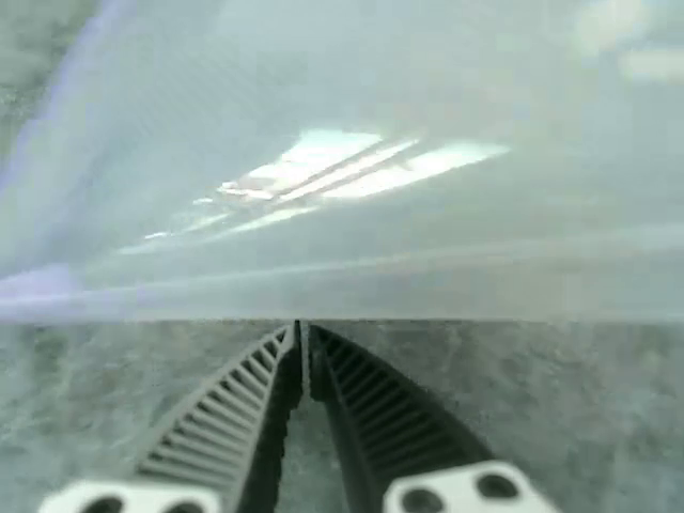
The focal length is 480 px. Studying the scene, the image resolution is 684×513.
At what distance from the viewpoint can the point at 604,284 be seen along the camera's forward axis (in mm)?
152

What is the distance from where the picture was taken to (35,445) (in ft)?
0.386

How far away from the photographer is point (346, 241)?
0.147 meters

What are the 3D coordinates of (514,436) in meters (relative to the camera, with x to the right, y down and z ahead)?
(0.049, 0.049, 0.132)

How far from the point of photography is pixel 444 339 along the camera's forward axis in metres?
0.139

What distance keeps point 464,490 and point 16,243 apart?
11.9cm

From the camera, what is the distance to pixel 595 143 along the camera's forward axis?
6.15 inches

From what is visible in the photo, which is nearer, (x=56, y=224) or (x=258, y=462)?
(x=258, y=462)

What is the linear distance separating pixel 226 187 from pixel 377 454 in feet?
0.292

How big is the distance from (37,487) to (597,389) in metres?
0.147

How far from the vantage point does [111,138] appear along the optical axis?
0.139 meters

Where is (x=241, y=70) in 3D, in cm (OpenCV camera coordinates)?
(-2.9, -5.7, 15.2)

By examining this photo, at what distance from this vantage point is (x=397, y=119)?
154mm

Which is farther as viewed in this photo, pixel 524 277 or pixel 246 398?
pixel 524 277

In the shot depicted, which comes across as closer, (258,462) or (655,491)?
(258,462)

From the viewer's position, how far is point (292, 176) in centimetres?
14.7

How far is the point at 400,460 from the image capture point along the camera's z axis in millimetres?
87

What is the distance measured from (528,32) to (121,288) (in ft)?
0.496

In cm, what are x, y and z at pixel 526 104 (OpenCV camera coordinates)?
(6.2, -4.8, 15.7)

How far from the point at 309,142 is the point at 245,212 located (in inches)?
1.16

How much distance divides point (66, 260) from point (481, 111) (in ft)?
0.425
